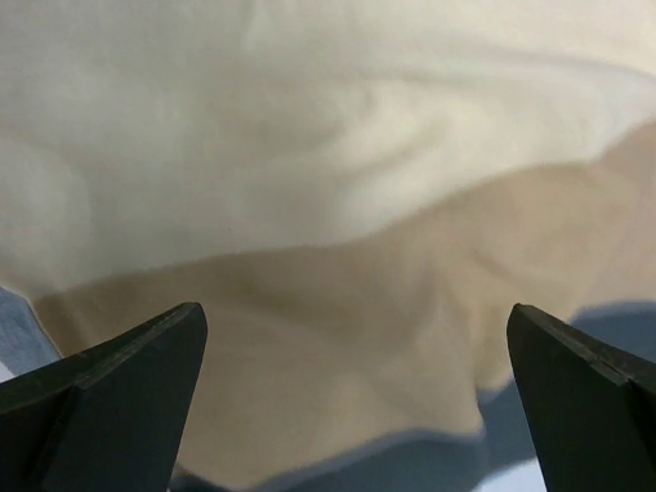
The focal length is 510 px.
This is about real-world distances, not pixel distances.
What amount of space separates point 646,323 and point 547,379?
22.1 cm

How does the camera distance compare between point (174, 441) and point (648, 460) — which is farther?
point (174, 441)

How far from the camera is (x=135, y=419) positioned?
107 millimetres

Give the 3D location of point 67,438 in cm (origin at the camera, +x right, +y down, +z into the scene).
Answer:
(-4.1, 3.1, 8.3)

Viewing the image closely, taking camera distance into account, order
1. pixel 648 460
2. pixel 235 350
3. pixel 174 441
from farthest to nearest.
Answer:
pixel 235 350 → pixel 174 441 → pixel 648 460

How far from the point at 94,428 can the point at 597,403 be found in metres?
0.089

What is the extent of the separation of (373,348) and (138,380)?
0.123m

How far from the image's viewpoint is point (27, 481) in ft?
0.242

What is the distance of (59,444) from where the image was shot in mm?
81

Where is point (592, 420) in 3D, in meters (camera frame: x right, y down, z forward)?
(0.049, 0.032, 0.092)

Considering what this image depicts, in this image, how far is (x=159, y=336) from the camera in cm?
11.9

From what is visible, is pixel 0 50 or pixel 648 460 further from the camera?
pixel 0 50

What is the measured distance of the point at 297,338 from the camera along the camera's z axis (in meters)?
0.213

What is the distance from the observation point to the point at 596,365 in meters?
0.092

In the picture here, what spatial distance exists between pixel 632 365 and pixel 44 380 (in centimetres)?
10.6

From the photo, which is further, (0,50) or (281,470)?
(281,470)

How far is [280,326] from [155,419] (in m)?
0.097

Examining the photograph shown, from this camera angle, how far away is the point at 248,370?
0.697ft

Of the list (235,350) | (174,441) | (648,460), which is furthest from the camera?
(235,350)

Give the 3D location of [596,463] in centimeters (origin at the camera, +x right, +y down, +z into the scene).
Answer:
(4.9, 4.0, 9.1)

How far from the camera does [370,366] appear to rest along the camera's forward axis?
21.8 cm

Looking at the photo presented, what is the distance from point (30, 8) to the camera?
158mm

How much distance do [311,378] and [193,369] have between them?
0.268ft
